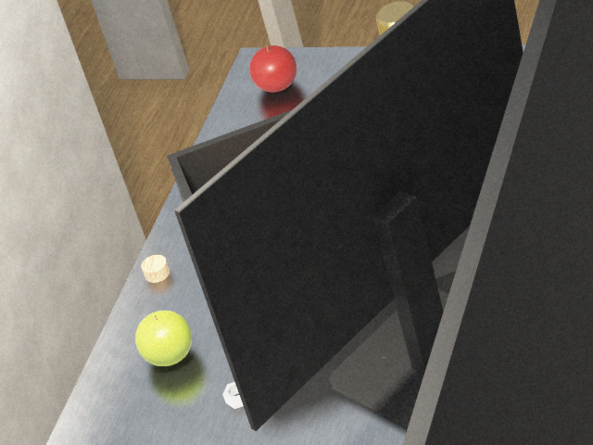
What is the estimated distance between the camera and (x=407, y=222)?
2.163 m

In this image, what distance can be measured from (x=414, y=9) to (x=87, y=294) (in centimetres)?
128.2

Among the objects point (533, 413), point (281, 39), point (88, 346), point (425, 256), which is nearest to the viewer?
point (533, 413)

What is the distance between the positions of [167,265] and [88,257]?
634mm

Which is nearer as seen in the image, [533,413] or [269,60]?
[533,413]

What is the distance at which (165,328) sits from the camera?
2.399 meters

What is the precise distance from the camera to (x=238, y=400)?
2.343 meters

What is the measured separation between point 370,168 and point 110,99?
2.547 meters

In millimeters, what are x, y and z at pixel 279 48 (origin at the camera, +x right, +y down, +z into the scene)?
(-28, -282, 2844)

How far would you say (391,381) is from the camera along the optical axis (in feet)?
7.583

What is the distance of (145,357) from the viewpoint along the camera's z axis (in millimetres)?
2414

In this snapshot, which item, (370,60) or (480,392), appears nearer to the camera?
(480,392)

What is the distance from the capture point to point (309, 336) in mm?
2136

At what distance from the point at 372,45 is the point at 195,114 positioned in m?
2.432

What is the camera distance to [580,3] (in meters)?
2.135

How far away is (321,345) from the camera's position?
7.093ft

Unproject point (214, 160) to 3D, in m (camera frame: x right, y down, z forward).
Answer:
(-0.119, -0.089, 2.538)
